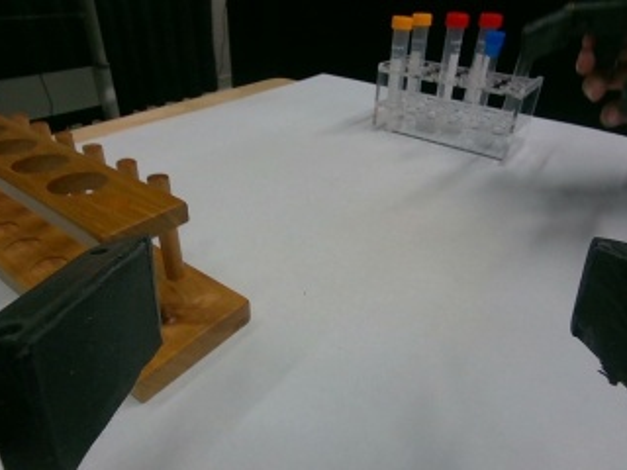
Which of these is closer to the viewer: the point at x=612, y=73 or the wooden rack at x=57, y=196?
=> The wooden rack at x=57, y=196.
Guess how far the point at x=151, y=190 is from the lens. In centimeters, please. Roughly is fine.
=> Roughly 17cm.
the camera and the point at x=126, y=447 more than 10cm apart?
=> Yes.
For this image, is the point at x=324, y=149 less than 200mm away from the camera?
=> No.
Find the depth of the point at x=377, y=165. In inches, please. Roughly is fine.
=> Roughly 16in.
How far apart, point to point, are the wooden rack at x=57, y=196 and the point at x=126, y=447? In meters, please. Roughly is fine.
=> Roughly 0.10m.
